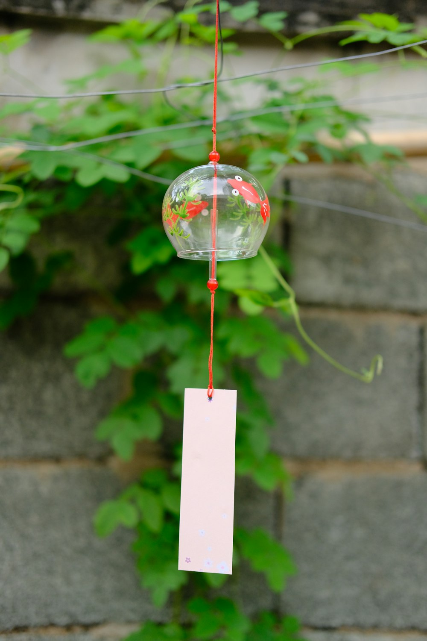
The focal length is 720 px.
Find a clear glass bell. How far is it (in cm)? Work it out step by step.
Position in the image: (228, 219)
Opposite edges: (162, 212), (268, 215)
Apparent size = sqrt((268 - 162)**2 + (215 - 212)**2) = 106 px
Physical size ~ 7.6 cm
Distance from the camera = focal length * physical size / apparent size = 720 * 7.6 / 106 = 51.6 cm
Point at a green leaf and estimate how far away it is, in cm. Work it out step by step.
Position in the image: (130, 427)
Opposite edges: (100, 439), (160, 415)
Apparent size = sqrt((160 - 100)**2 + (439 - 415)**2) = 65 px
Physical size ~ 7.3 cm
Distance from the camera = focal length * physical size / apparent size = 720 * 7.3 / 65 = 80.9 cm
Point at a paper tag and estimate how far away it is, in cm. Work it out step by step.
Position in the image: (207, 482)
Opposite edges: (205, 570), (215, 389)
Apparent size = sqrt((215 - 205)**2 + (570 - 389)**2) = 181 px
Physical size ~ 12.8 cm
Distance from the camera = focal length * physical size / apparent size = 720 * 12.8 / 181 = 50.9 cm
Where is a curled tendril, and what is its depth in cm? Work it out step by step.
Position in the image: (310, 342)
Opposite edges: (259, 248), (368, 381)
Apparent size = sqrt((368 - 259)**2 + (381 - 248)**2) = 172 px
Physical size ~ 16.7 cm
Distance from the camera = focal length * physical size / apparent size = 720 * 16.7 / 172 = 69.9 cm
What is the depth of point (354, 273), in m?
0.94
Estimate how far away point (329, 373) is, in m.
0.94
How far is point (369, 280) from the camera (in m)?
0.94
